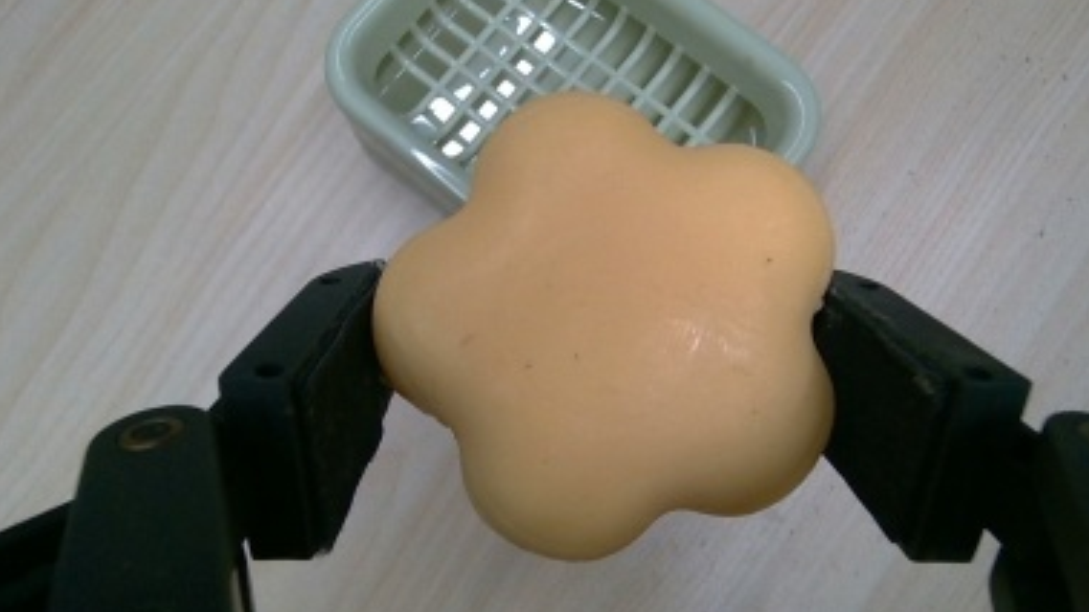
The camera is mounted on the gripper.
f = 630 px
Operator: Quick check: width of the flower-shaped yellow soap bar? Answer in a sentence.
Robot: The flower-shaped yellow soap bar is roughly 0.057 m across.
